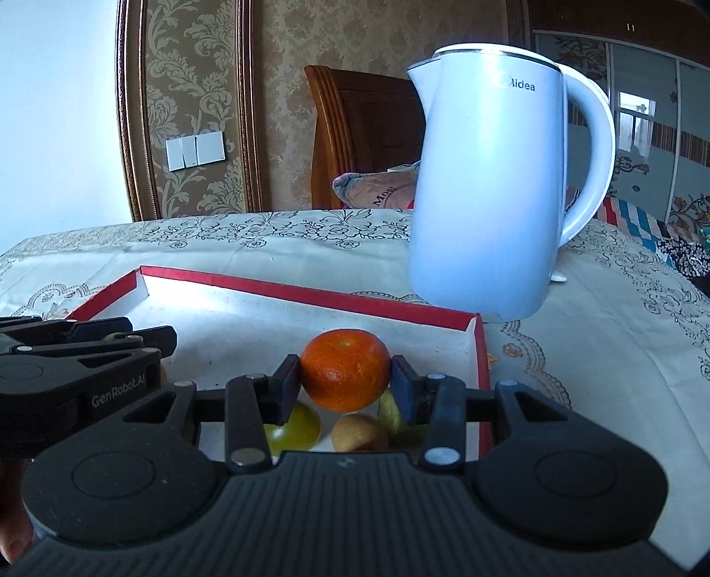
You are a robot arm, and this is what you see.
Any mandarin in view? Yes or no?
Yes
